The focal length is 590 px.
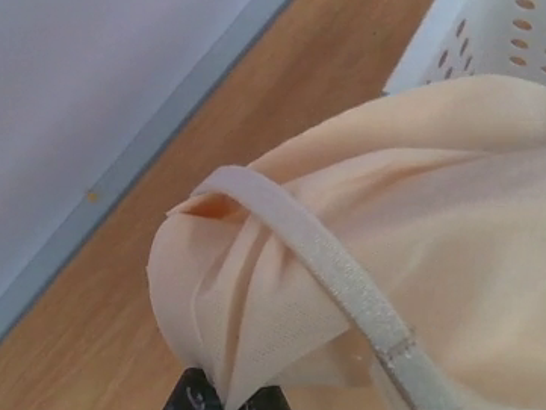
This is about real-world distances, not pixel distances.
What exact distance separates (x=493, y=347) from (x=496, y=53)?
0.172 m

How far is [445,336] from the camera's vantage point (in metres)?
0.145

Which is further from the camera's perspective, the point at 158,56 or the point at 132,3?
the point at 158,56

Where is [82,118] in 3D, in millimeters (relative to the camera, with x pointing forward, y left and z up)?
(345, 114, 52)

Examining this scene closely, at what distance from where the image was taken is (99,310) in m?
0.355

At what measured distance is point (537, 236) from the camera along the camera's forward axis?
148 mm

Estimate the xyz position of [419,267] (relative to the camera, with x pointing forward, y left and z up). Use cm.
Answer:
(14.1, -3.4, -1.4)

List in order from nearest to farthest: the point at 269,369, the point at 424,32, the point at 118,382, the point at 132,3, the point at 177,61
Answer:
the point at 269,369, the point at 424,32, the point at 132,3, the point at 118,382, the point at 177,61

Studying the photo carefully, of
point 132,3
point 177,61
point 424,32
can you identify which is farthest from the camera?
point 177,61

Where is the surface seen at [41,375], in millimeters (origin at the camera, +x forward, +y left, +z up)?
(358, 144, -106)

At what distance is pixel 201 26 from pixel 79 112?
0.094m

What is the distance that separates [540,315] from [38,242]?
0.327 m

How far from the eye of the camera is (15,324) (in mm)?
376

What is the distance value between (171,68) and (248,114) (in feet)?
0.208

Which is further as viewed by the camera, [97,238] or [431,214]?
[97,238]

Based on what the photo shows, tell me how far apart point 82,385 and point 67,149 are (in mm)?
143

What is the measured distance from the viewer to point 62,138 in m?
0.345

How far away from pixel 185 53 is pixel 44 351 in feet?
0.682

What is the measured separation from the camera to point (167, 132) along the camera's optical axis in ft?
1.243

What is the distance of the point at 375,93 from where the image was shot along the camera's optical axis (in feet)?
1.080

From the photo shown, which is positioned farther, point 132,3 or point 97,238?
point 97,238

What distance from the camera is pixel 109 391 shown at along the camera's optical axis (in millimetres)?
341

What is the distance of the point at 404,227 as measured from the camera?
0.452ft
